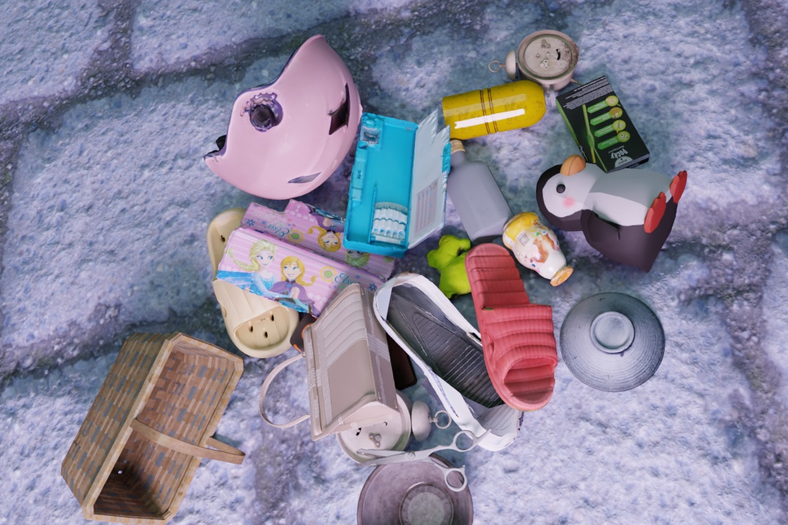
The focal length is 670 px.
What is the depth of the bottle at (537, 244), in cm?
92.4
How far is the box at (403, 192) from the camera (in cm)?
98.2
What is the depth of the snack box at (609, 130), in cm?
98.8
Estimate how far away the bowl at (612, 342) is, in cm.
86.7
